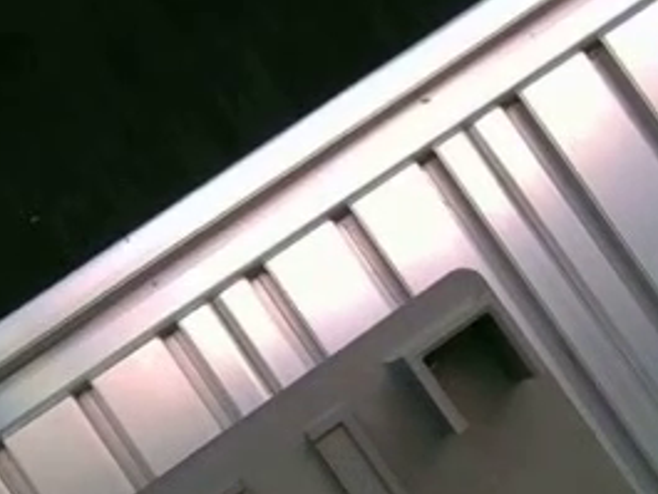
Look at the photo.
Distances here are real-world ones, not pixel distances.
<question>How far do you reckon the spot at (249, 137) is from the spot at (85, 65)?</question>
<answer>0.22 meters</answer>
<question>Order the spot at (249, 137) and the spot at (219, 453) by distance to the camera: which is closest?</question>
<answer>The spot at (219, 453)</answer>
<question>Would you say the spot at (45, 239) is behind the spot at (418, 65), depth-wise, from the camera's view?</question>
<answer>Yep</answer>
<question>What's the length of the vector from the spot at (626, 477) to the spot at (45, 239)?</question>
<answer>0.95 meters</answer>
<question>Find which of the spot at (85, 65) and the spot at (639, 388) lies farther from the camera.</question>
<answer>The spot at (85, 65)</answer>
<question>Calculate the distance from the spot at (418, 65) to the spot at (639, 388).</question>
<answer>0.15 meters</answer>
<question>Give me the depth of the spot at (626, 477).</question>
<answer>0.36 meters</answer>
